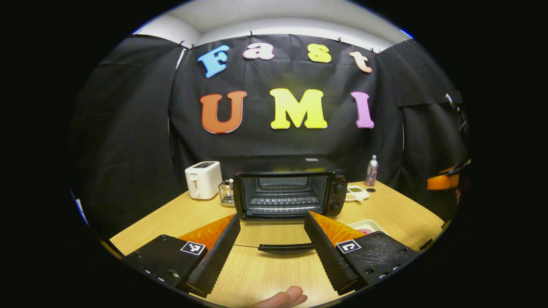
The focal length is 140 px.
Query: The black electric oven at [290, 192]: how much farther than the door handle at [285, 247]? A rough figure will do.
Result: about 0.28 meters
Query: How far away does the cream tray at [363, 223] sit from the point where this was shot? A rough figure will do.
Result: about 0.29 meters
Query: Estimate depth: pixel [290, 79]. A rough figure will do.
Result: about 0.73 meters
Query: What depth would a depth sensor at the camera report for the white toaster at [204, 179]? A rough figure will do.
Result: about 0.51 meters
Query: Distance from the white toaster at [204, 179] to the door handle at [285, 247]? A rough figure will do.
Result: about 0.43 meters
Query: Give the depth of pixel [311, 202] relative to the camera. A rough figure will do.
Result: about 0.42 meters
